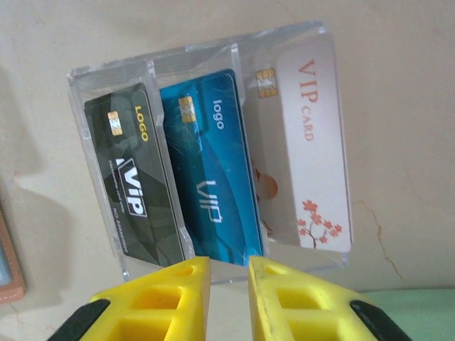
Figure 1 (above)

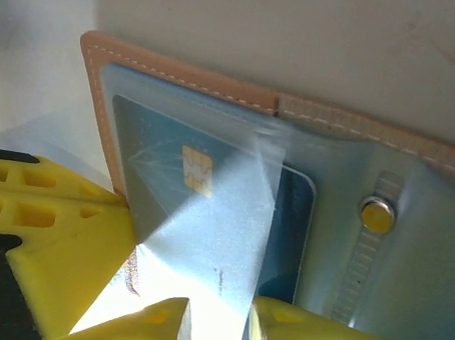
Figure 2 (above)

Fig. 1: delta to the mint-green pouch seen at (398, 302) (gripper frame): Right 12.0 cm / down 9.9 cm / forward 6.5 cm
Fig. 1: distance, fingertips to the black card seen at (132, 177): 6.6 cm
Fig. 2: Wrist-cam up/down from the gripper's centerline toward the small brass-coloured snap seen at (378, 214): Up
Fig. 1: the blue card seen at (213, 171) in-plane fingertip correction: Left 0.7 cm / up 1.7 cm
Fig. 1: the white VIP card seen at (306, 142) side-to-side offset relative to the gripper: Right 3.1 cm
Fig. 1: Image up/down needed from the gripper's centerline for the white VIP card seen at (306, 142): Up
